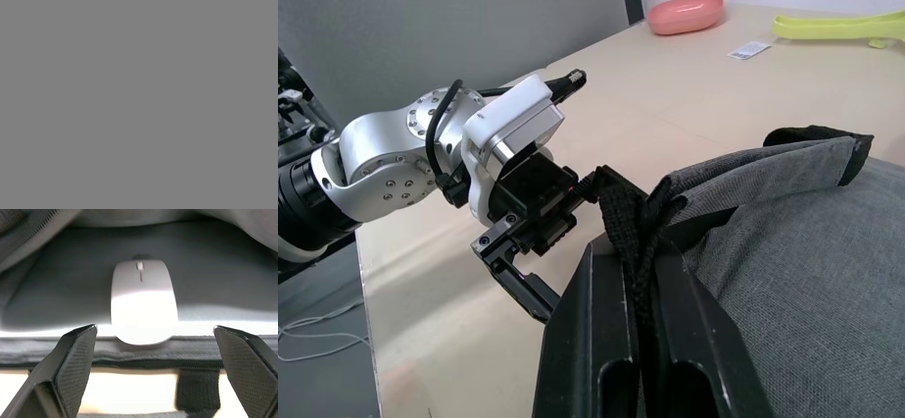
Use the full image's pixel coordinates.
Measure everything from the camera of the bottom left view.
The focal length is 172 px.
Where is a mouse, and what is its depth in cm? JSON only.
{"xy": [143, 300], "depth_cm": 13.4}
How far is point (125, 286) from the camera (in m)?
0.15
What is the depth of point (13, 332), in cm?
15.7
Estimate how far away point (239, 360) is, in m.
0.08
